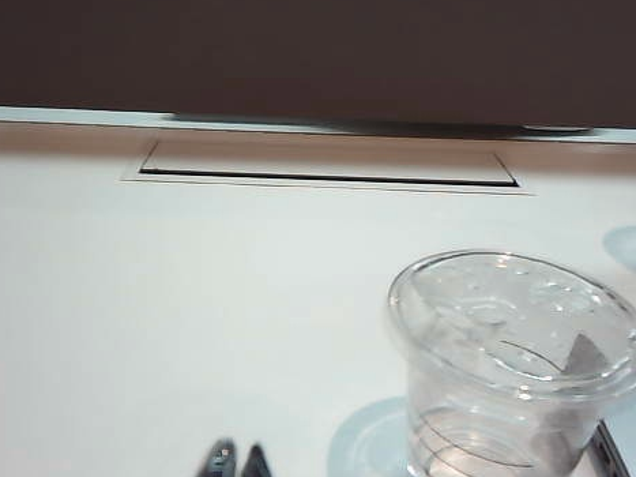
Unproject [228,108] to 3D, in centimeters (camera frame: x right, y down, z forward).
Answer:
(-11.1, -16.1, 75.5)

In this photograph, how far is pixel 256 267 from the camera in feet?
1.585

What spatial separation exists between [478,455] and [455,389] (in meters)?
0.035

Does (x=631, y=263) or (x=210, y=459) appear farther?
(x=631, y=263)

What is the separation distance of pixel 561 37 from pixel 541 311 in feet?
1.787

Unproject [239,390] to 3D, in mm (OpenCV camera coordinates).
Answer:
(-46, 88, 360)

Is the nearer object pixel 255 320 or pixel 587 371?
pixel 587 371

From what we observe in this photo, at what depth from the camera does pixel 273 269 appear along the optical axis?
0.482 meters

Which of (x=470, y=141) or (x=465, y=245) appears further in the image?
(x=470, y=141)

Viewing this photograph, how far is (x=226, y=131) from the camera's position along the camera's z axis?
77.7cm

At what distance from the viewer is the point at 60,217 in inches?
21.68

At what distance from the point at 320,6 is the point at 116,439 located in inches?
20.70

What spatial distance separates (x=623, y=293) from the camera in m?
0.466

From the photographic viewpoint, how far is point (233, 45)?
71.3 cm

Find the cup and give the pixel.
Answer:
(512, 401)

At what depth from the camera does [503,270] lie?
26.4 cm

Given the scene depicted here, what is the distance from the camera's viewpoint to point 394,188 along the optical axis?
631mm

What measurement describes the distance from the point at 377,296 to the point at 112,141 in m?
0.434
